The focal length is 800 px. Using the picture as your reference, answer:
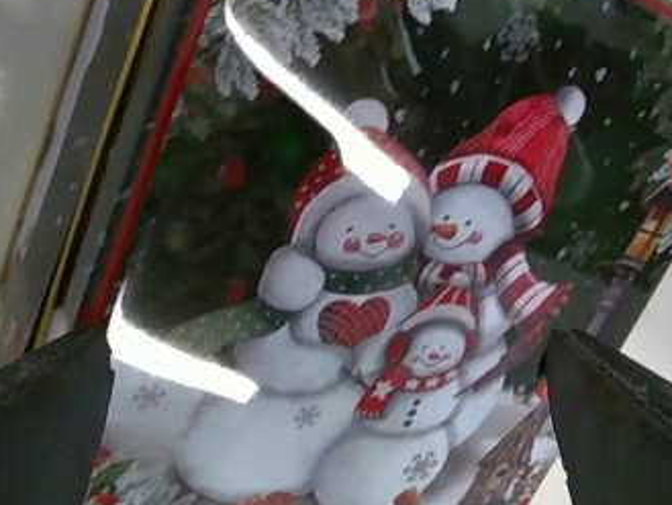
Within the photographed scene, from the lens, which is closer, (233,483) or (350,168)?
(350,168)

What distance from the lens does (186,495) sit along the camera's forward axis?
19.0 cm

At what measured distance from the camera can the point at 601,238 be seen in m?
0.214

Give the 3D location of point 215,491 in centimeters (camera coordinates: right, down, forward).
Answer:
(-2.9, 5.8, 19.4)

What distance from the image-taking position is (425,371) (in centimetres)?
20.8

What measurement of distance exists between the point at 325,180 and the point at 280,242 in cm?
1.6

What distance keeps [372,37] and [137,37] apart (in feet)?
0.143

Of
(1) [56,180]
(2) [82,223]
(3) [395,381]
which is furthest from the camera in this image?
(3) [395,381]

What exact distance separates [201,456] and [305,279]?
1.97 inches

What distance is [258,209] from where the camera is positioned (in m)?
0.159

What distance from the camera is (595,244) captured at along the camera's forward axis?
0.214m

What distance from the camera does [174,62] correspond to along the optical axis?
0.456 feet

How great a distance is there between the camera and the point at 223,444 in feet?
0.615

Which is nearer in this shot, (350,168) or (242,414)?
(350,168)

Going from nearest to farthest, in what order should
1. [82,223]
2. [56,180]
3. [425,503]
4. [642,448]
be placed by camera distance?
[642,448] < [82,223] < [56,180] < [425,503]

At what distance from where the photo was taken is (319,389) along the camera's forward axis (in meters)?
0.193

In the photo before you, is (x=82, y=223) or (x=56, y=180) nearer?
(x=82, y=223)

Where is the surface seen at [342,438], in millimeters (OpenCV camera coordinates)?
(2, 48, 206)

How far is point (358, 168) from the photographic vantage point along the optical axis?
0.542ft

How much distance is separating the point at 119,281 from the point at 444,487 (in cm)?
12.9

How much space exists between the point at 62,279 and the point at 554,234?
119mm

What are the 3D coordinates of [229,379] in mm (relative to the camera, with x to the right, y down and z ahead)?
(-23, 28, 178)
